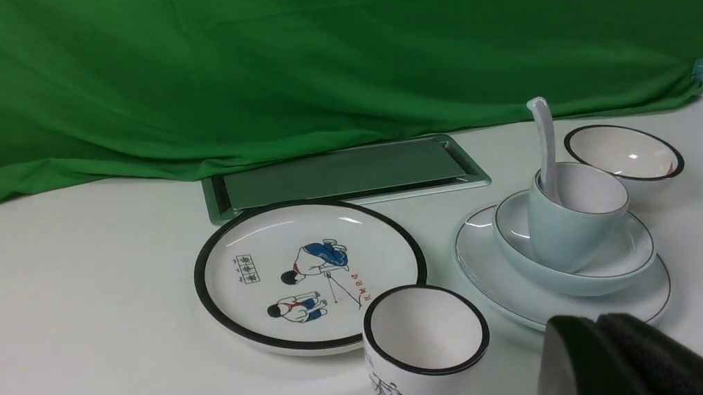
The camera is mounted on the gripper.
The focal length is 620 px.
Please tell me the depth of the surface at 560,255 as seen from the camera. 0.511 metres
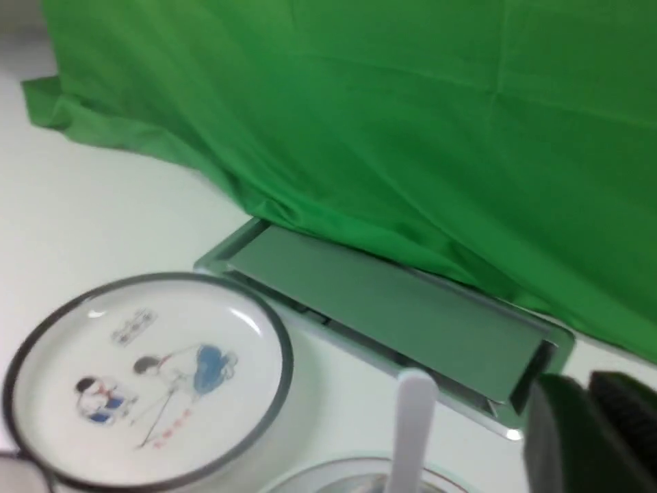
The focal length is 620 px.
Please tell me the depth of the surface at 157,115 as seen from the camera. 0.654 metres
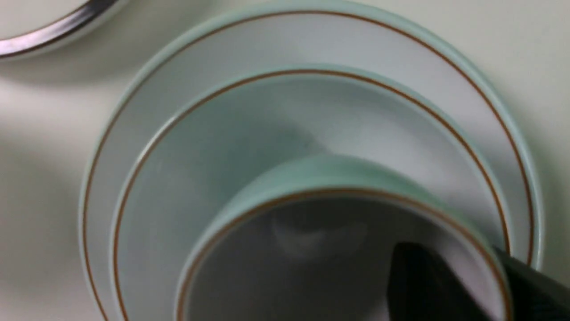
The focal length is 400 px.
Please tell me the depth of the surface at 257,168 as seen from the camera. 0.172 metres
